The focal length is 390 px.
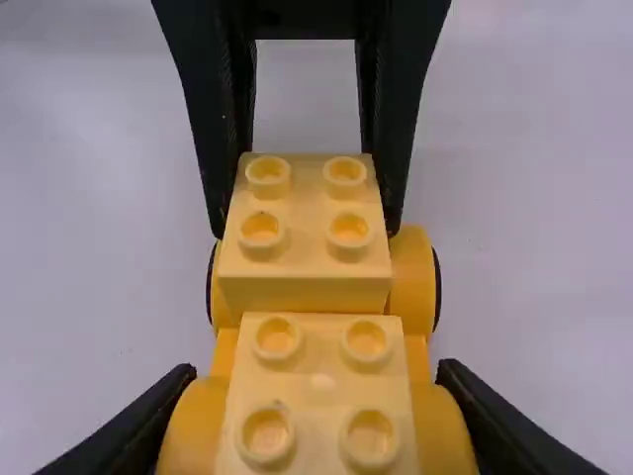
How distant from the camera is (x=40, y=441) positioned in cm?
9.9

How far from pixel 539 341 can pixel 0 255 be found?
0.610ft

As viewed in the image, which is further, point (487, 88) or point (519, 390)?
point (487, 88)

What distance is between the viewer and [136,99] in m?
0.21

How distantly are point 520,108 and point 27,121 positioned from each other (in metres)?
0.26

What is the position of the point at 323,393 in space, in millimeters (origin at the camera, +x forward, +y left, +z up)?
(66, -1, -26)

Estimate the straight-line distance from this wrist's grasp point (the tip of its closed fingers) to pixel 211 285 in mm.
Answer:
38

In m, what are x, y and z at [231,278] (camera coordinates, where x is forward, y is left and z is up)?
(0.073, 0.016, -0.007)

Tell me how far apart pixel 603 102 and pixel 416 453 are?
0.763ft

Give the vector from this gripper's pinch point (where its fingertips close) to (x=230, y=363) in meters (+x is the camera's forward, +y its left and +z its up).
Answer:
(-0.010, 0.020, 0.008)

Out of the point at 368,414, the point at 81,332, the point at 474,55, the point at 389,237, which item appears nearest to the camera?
the point at 368,414

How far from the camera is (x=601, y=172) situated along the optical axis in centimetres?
17.0

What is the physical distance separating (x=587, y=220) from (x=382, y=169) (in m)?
0.11

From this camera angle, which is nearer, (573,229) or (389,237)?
(389,237)

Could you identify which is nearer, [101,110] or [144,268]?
[144,268]

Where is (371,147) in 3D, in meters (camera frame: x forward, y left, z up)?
(0.106, -0.015, 0.026)

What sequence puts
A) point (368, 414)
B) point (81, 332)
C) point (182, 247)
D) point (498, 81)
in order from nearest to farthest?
1. point (368, 414)
2. point (81, 332)
3. point (182, 247)
4. point (498, 81)

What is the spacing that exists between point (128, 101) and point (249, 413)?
0.680 ft

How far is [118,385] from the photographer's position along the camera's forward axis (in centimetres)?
10.8

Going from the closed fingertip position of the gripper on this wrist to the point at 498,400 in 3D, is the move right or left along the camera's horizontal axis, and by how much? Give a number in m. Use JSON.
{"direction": "right", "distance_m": 0.033}

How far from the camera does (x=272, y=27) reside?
124 mm

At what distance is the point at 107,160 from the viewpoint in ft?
0.58

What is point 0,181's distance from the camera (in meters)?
0.17

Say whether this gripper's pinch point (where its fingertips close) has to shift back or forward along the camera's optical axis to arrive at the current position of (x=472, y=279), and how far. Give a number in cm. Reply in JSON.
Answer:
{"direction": "forward", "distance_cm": 3.7}

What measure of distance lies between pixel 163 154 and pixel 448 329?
0.473ft

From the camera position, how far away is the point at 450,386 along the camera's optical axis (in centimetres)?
8.1

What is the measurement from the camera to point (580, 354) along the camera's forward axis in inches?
4.45
